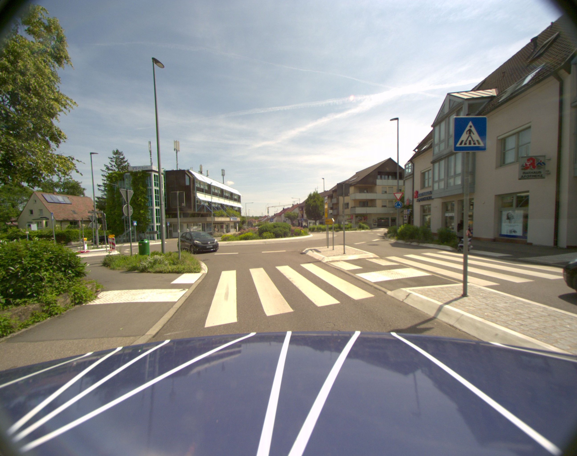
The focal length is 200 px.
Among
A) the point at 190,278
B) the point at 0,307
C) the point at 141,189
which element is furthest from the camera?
the point at 141,189

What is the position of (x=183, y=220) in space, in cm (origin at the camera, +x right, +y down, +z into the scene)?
(-2079, -195, 3965)

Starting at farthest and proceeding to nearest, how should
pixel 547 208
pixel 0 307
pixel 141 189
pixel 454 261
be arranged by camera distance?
pixel 141 189 > pixel 547 208 > pixel 454 261 > pixel 0 307

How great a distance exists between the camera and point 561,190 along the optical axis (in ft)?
28.1

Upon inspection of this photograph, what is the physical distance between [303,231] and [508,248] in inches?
718

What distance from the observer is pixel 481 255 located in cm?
882

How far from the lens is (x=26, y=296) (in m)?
3.44

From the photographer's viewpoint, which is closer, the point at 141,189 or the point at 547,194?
the point at 547,194

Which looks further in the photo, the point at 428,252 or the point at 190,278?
the point at 428,252

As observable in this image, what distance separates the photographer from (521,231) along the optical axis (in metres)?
10.8

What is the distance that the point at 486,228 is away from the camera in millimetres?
12325

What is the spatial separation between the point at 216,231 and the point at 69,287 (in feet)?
126

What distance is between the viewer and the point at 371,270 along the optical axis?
6947 mm

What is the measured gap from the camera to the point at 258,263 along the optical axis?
9.55 metres

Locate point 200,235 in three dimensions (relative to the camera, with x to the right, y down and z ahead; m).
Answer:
(-6.36, 0.41, 14.53)

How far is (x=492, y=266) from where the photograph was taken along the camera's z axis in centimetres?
694

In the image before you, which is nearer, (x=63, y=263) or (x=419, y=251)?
(x=63, y=263)

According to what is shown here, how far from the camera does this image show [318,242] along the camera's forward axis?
725 inches

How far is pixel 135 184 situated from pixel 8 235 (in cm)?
2878

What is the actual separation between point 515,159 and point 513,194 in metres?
1.84

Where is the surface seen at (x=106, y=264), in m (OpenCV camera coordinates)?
(-8.31, 1.55, 9.16)

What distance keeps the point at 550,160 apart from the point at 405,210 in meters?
30.4

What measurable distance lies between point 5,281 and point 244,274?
5198 millimetres
